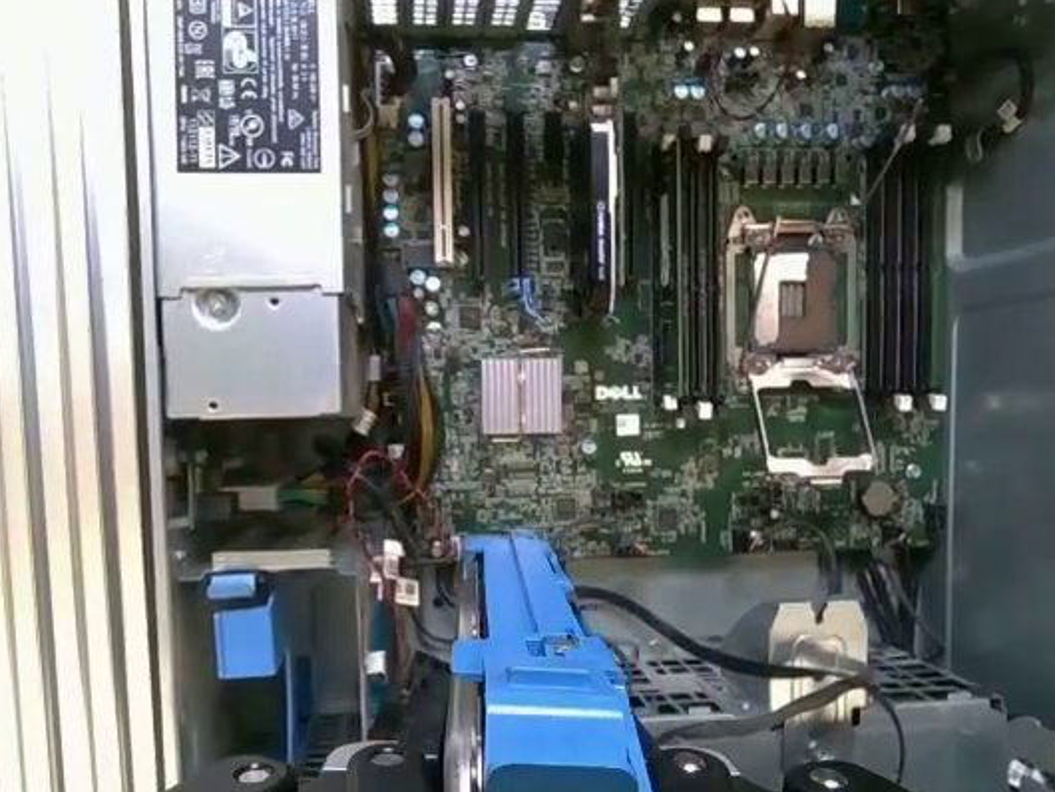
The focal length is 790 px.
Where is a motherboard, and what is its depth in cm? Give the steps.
Location: (663, 259)
Edge pixels: (656, 31), (682, 554)
Size in pixels = √((682 - 656)² + (554 - 31)²) = 524 px
Physical size ≈ 29.4 cm
Distance from the camera = focal length × physical size / size in pixels = 790 × 29.4 / 524 = 44.3 cm
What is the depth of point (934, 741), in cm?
37.8
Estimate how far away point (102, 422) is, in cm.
45.3
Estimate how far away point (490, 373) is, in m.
0.435
